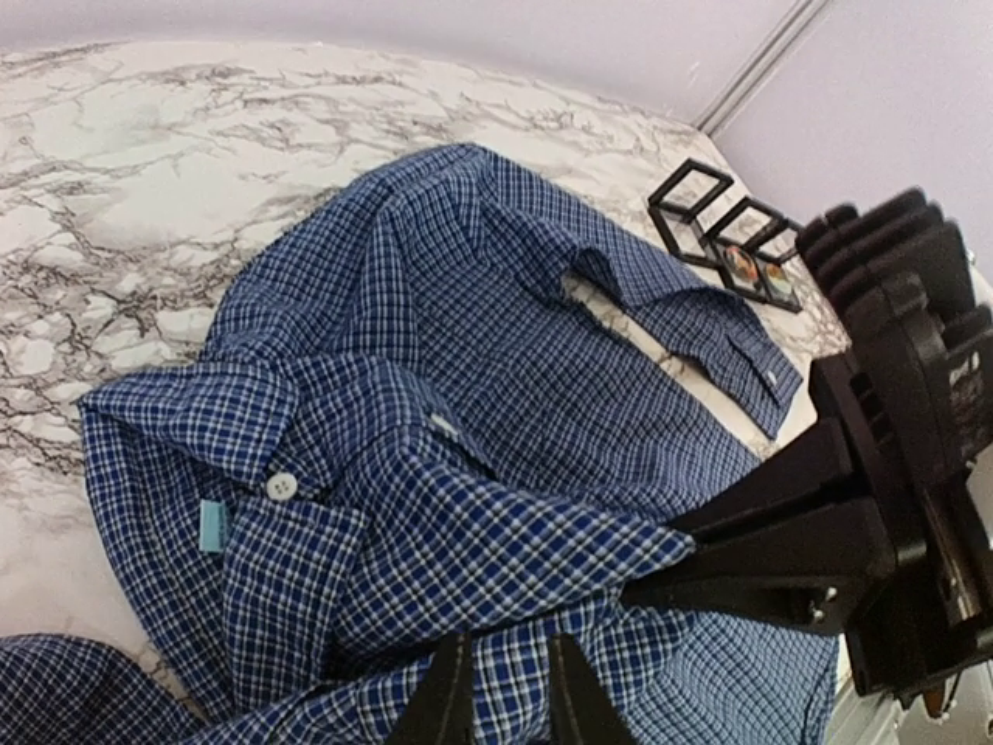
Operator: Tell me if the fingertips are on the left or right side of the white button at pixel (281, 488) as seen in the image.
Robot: right
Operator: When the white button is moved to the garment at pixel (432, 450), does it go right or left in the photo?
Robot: right
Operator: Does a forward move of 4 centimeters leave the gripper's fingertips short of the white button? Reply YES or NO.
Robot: YES
